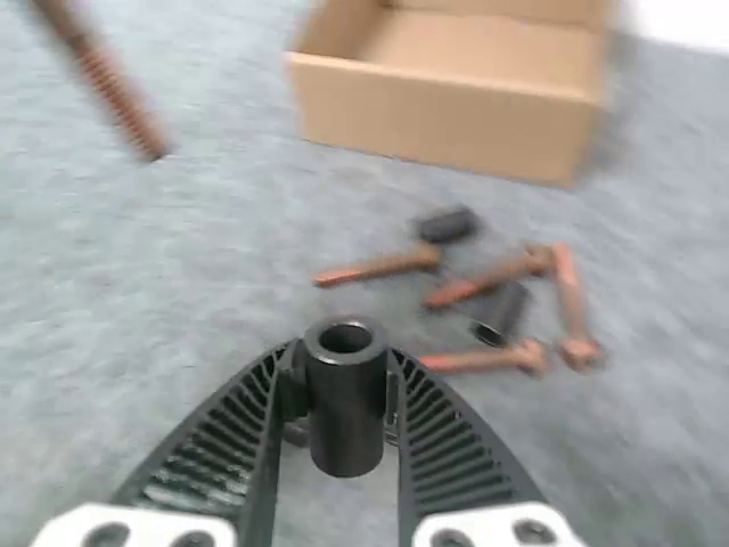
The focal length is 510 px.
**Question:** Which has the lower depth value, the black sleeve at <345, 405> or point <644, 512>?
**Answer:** It looks like the black sleeve at <345, 405> is nearer.

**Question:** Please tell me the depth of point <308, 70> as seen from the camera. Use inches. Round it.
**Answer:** I'd estimate 12 in.

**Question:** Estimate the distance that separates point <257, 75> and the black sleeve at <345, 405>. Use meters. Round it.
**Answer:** Roughly 0.37 m in a straight line.

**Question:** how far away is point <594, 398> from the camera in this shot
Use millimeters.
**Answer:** Somewhere near 253 mm.

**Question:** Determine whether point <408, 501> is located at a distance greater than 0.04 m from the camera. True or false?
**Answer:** true

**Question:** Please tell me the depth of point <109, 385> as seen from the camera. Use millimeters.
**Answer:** Roughly 281 mm.

